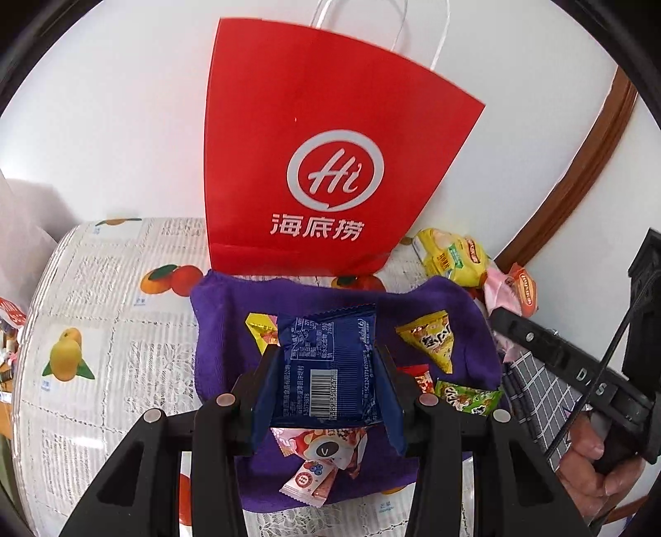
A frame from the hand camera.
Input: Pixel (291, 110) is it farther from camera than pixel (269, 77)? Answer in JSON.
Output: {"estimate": true}
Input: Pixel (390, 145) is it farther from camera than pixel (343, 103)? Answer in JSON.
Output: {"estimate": true}
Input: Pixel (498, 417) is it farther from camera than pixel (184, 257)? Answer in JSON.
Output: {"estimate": false}
